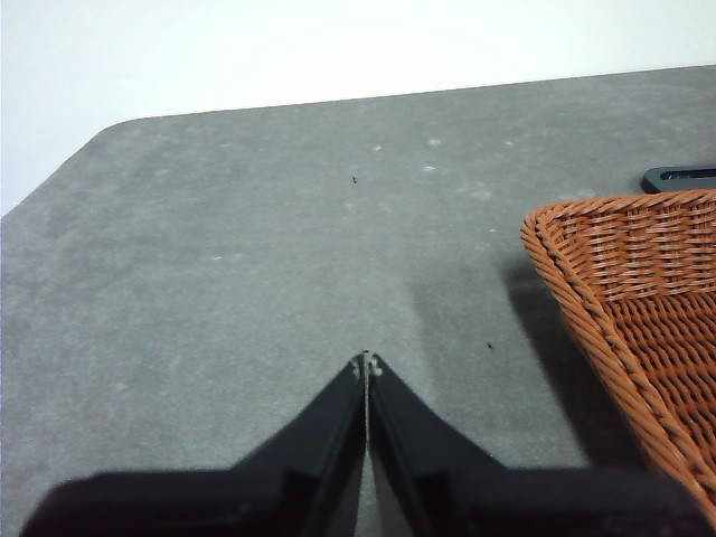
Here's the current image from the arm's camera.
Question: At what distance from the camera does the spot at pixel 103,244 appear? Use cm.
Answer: 43.3 centimetres.

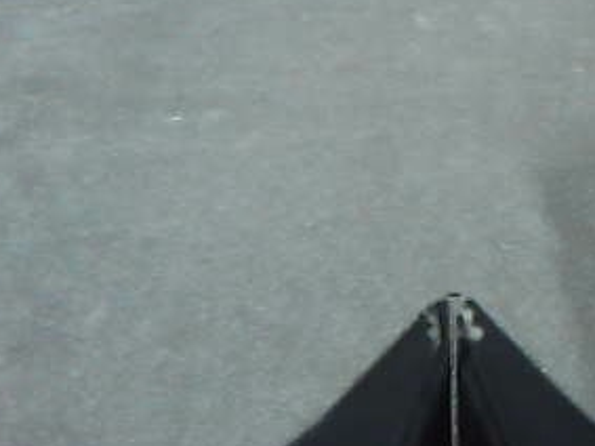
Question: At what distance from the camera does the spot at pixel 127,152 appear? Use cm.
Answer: 39.8 centimetres.

